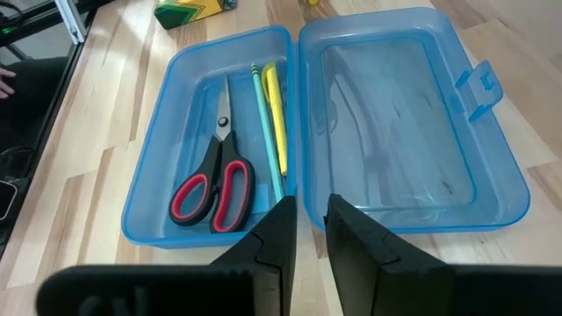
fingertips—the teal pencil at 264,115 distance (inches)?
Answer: 7.1 in
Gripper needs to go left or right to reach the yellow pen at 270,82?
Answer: left
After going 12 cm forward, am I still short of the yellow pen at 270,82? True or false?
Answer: true
